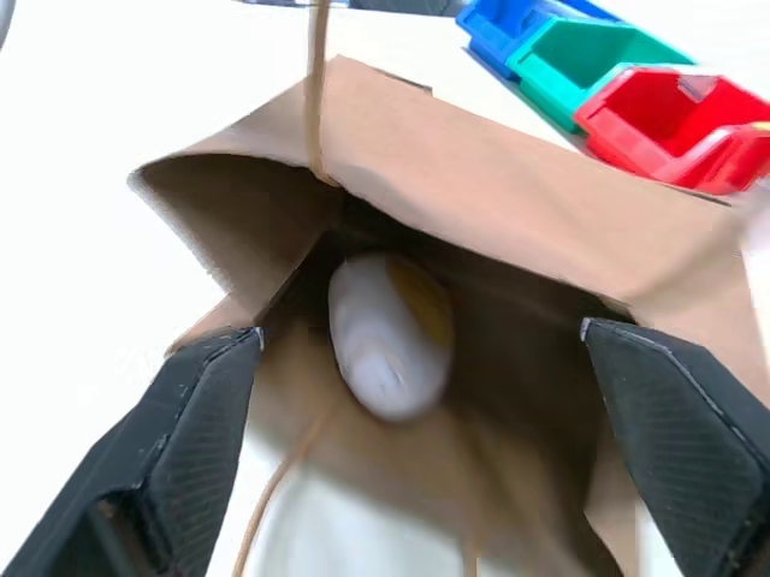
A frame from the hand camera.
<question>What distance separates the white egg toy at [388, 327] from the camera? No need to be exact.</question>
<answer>It's about 0.20 metres away.</answer>
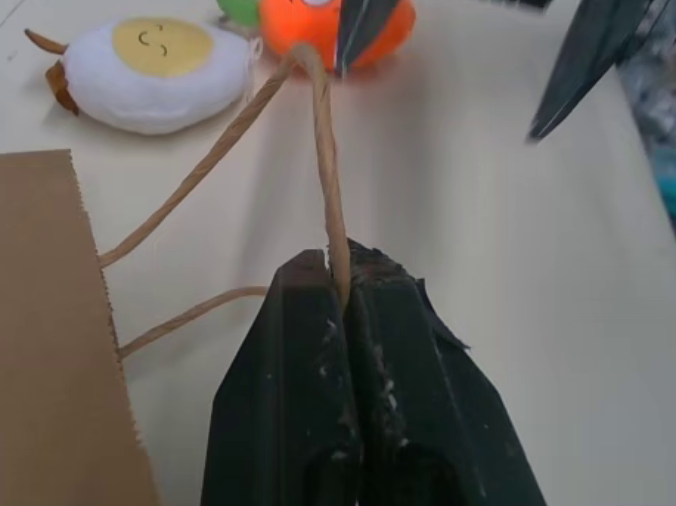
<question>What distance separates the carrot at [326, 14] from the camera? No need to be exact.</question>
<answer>It's about 0.32 metres away.</answer>
